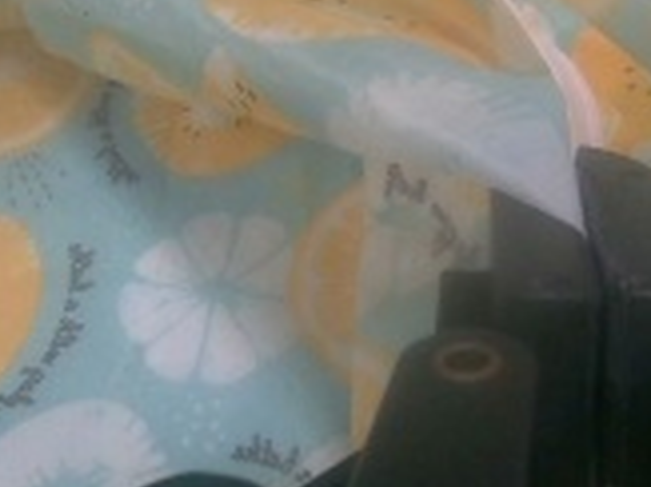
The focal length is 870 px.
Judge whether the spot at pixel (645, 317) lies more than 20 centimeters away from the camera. No.
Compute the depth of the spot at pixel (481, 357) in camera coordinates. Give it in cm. 7.2 centimeters.
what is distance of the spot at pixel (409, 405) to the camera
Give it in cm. 6.6 centimeters.
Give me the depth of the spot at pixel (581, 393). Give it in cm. 7.9 centimeters.
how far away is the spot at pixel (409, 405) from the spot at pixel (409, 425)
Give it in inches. 0.1 inches.
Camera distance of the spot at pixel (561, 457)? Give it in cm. 7.9 centimeters.
